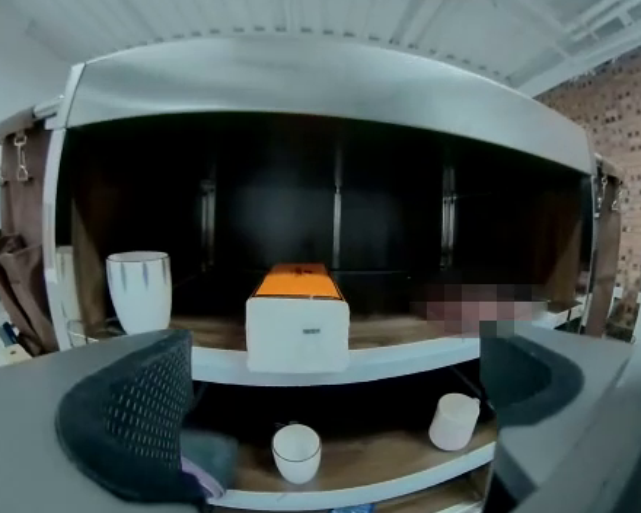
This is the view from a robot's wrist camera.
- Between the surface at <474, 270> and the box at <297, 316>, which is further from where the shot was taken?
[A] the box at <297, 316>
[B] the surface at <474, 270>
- B
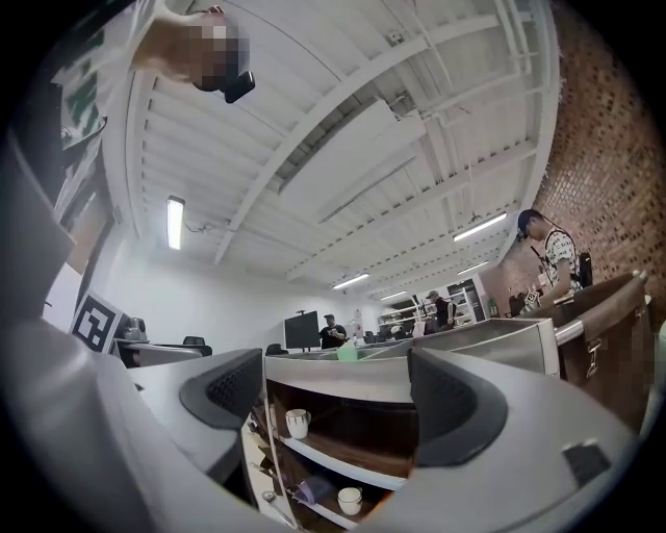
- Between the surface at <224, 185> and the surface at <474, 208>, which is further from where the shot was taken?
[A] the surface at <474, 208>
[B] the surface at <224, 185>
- A
